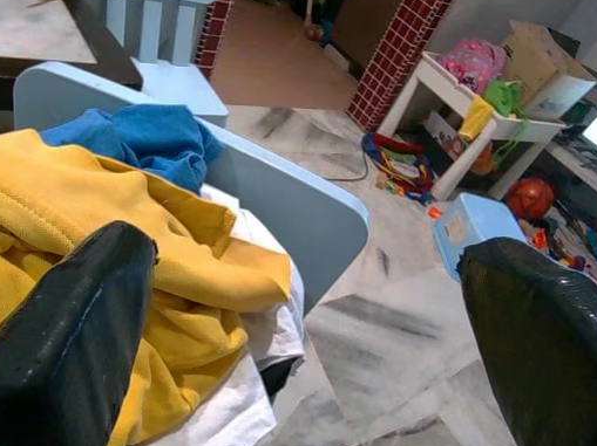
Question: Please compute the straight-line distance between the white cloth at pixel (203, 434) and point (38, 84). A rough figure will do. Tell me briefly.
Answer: Looks like 14 inches.

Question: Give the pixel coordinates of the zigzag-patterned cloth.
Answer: I can't tell, because I don't see any zigzag-patterned cloth.

